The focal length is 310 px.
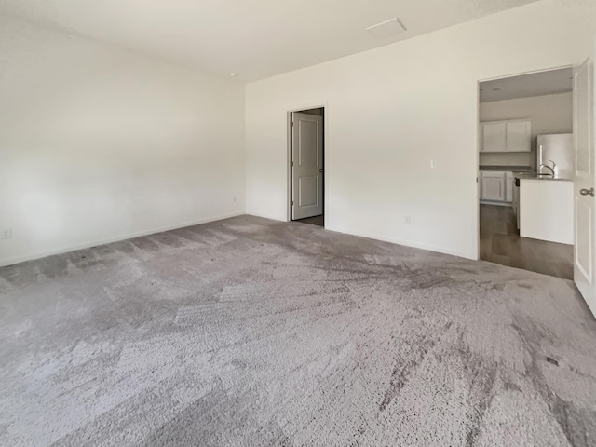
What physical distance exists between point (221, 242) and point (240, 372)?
2.93 meters

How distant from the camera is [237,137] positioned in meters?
6.32

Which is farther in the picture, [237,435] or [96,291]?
[96,291]

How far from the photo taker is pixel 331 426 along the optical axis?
54.3 inches

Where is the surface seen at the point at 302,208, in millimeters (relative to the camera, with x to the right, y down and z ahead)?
(84, -309, 6281)

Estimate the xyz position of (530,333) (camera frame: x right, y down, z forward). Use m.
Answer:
(1.57, 0.74, 2.11)

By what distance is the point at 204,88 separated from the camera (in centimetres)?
557

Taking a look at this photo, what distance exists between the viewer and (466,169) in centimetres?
367

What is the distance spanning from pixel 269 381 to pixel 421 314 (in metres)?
1.31

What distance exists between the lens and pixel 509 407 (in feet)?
4.85

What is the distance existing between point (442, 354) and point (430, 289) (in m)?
1.04

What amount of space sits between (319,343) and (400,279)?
1374 mm

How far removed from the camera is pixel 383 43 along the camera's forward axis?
13.5ft

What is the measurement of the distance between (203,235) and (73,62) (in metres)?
2.78

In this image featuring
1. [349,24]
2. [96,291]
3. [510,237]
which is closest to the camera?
[96,291]

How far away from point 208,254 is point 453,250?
307cm

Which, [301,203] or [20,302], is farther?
[301,203]

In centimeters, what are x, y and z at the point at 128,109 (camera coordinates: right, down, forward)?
(-247, -167, 457)

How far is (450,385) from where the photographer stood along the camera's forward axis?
163 centimetres

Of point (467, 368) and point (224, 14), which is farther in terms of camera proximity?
point (224, 14)

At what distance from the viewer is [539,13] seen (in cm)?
305

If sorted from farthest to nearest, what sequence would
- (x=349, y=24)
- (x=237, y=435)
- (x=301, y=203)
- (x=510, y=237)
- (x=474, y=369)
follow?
(x=301, y=203) → (x=510, y=237) → (x=349, y=24) → (x=474, y=369) → (x=237, y=435)

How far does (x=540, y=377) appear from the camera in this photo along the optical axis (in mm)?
1680
